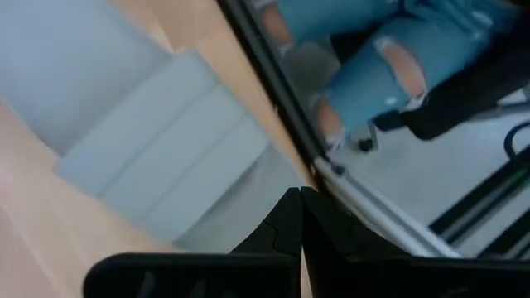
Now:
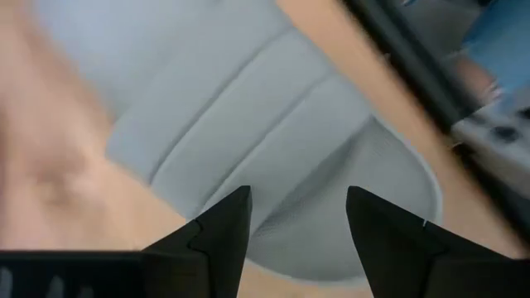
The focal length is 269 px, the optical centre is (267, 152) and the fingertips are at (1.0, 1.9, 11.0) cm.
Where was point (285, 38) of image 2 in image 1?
[214, 91]
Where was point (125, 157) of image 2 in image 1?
[74, 180]
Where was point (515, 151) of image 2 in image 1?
[343, 181]
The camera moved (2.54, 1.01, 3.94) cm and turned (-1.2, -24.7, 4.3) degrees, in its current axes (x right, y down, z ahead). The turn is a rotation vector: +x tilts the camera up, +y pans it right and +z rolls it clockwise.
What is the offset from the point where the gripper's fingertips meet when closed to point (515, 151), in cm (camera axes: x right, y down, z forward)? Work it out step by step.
Same point in image 1: (343, 181)
Lens distortion: small
With the camera's turn undone = (343, 181) rotated by (1.2, 24.7, -4.3) degrees = (499, 170)
Disparity in y = 170 - 151 = 19 px
Pixels from centre = 170 - 152 = 18 px
Depth = (focal length * move down - pixels from centre * move ahead) / disparity = (269 * 1.01 - 18 * 3.94) / 19 = (271.69 - 70.92) / 19 = 200.77 / 19 = 10.6 cm
Right of the camera = (x - centre x) * depth / focal length = (515 - 267) * 10.6 / 269 = 9.8 cm
Down from the camera = (y - centre y) * depth / focal length = (151 - 152) * 10.6 / 269 = 0.0 cm
From the fingertips = (right, down, depth) - fingertips = (9.8, 0.0, 10.6) - (1.0, 1.9, 11.0) = (8.8, -1.9, -0.4) cm
Between the fingers? no
